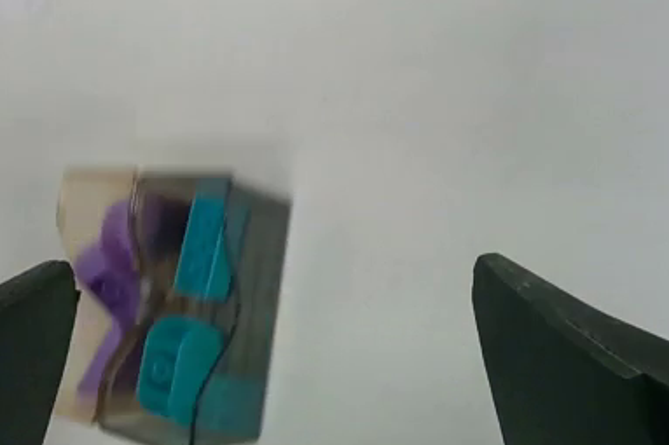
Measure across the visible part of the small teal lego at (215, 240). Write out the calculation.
Physical size ≈ 3.5 cm
Endpoints: (186, 234), (239, 246)
Size in the image = √((239 - 186)² + (246 - 234)²) = 54 px
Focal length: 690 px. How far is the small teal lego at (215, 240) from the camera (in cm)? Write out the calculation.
Depth = focal length × physical size / size in the image = 690 × 3.5 / 54 = 44.7 cm
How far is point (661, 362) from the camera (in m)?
0.085
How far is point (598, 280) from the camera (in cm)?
33.0
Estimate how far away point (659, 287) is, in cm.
31.4
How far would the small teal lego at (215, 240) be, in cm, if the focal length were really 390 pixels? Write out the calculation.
Depth = focal length × physical size / size in the image = 390 × 3.5 / 54 = 25.3 cm
